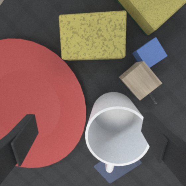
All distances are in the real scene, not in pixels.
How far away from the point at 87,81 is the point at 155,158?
206 mm

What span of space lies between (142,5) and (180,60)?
0.111 meters

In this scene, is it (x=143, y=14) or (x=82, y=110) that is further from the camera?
(x=82, y=110)

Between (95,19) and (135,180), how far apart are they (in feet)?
1.029

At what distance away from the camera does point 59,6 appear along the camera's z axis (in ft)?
0.709

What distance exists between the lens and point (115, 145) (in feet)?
0.671

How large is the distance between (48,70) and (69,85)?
0.154 feet

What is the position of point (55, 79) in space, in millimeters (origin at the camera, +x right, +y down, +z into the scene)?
(-69, -25, 233)

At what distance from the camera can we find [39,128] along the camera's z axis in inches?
10.31

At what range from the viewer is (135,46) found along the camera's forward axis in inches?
8.54

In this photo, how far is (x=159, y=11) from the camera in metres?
0.169

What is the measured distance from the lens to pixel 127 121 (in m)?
0.241

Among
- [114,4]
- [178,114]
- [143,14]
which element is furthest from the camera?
[178,114]

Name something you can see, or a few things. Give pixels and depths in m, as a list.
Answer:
- sponge (93, 35): 0.183 m
- bolt (153, 98): 0.226 m
- card (116, 170): 0.268 m
- plate (41, 96): 0.247 m
- block (140, 79): 0.183 m
- mug (115, 131): 0.247 m

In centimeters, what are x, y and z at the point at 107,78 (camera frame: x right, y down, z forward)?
(2.6, -2.6, 23.2)

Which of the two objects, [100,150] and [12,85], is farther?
[12,85]

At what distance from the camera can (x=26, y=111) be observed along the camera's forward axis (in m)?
0.257

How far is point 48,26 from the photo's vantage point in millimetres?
224
